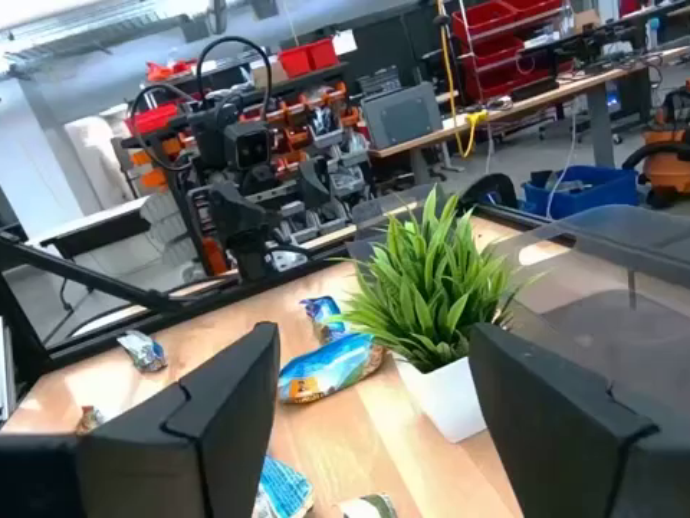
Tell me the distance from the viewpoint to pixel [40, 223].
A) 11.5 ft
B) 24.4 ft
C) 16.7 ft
C

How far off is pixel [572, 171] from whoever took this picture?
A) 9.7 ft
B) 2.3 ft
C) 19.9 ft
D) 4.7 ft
A

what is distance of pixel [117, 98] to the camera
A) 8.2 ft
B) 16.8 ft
B

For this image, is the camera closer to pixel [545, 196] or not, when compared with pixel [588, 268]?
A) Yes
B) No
B

